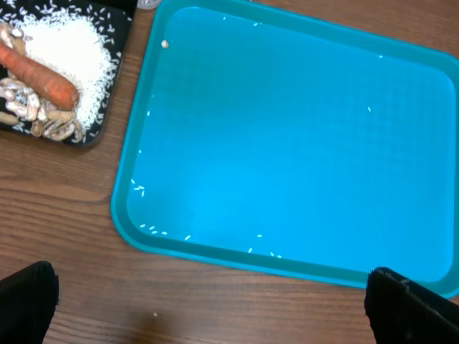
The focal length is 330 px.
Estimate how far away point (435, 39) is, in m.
0.439
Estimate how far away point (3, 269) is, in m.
0.314
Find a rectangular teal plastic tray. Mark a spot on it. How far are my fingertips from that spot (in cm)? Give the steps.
Where the fingertips would meet: at (210, 279), depth ≈ 9.5 cm
Rectangular teal plastic tray: at (293, 134), depth ≈ 38.0 cm
Ahead = object depth − fingertip depth = 38.0 − 9.5 = 28.5 cm
Right of the fingertips ≈ 9.4 cm
Down from the fingertips ≈ -6.9 cm
Straight-line distance = √(ahead² + right² + down²) = √(28.5² + 9.4² + (-6.9)²) = 30.8 cm
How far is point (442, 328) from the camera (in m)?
0.065
